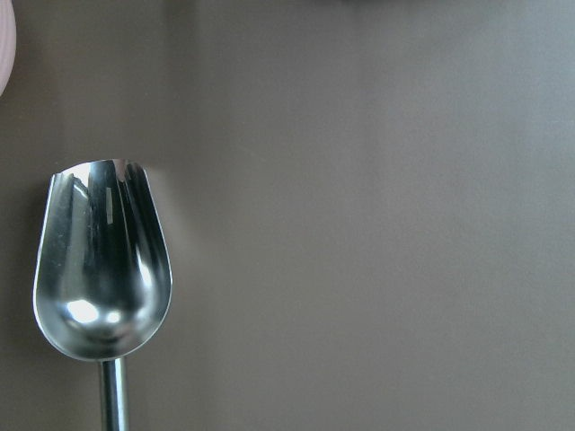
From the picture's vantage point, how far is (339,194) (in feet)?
1.087

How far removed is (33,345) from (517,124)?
0.425 metres

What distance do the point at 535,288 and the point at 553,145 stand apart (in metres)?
0.118

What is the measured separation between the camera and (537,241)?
0.339 meters

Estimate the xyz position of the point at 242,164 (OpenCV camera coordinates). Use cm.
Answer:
(-3.7, -3.9, 32.7)

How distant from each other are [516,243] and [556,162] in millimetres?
73

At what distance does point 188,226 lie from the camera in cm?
32.8

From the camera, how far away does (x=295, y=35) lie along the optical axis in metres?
0.324

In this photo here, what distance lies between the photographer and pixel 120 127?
322mm

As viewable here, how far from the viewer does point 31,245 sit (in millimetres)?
324

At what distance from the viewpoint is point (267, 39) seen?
0.323 meters

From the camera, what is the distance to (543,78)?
333mm

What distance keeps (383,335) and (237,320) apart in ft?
0.390

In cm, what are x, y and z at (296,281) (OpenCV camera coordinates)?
(0.7, 5.4, 33.4)

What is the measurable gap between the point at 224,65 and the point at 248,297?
184mm

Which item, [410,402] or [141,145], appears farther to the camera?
[410,402]

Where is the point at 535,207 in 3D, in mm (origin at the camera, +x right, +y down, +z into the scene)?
(200, -5, 338)

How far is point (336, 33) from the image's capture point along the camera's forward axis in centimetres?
32.5
